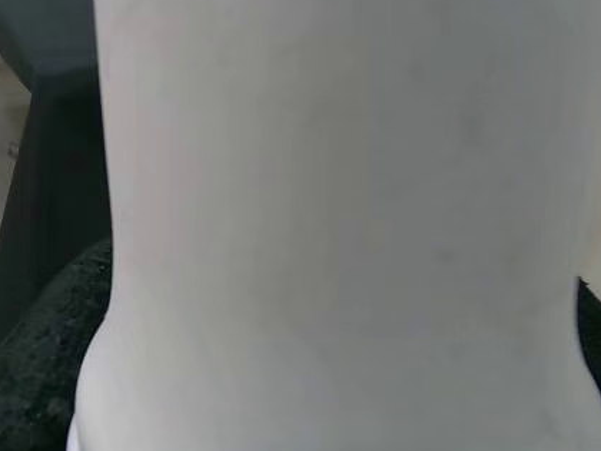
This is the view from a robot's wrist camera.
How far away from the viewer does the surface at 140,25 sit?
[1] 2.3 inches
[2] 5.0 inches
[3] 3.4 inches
[1]
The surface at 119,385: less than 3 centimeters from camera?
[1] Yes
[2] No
[2]
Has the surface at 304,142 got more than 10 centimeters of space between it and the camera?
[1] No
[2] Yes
[1]
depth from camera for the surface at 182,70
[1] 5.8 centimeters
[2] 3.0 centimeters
[1]
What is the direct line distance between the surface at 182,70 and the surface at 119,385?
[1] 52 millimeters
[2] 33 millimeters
[2]
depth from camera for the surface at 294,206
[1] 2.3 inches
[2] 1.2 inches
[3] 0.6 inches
[1]
